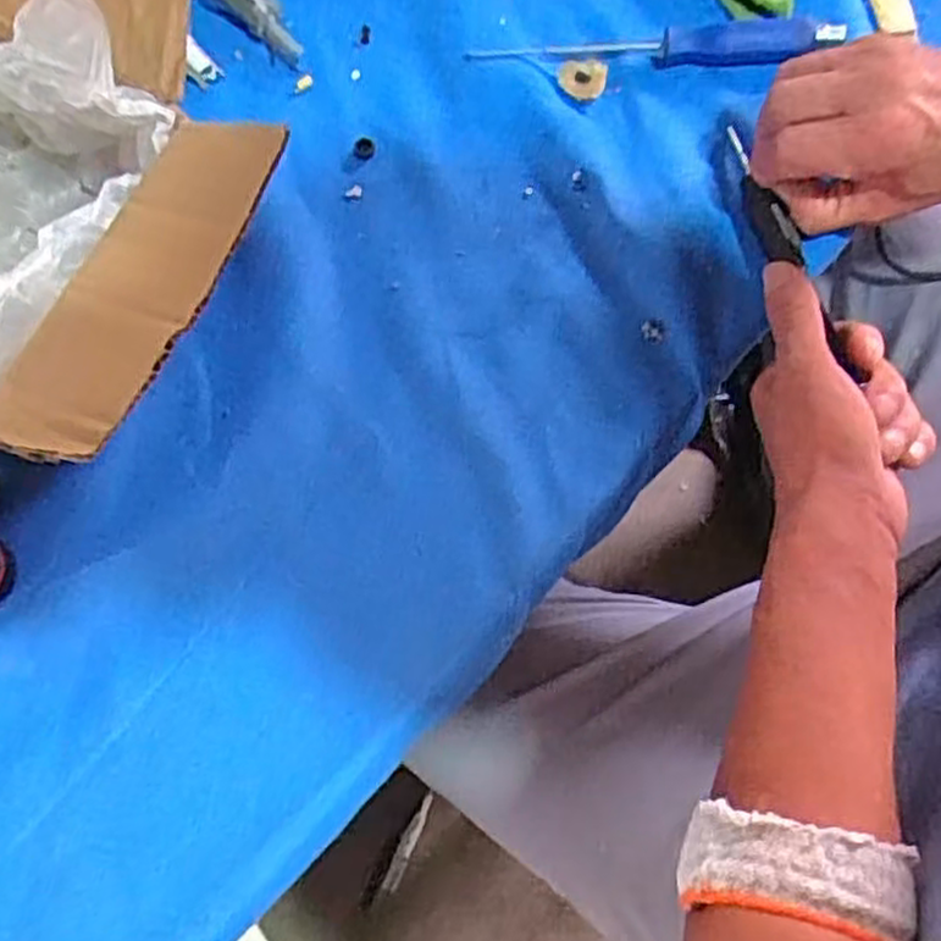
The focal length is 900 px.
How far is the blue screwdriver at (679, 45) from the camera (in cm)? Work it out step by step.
Edge pixels: (466, 55), (847, 37)
Real span across the view ≈ 19.7 cm
Span in pixels = √((847 - 466)² + (55 - 37)²) = 381 px
Depth = focal length × real span / span in pixels = 900 × 19.7 / 381 = 46.5 cm
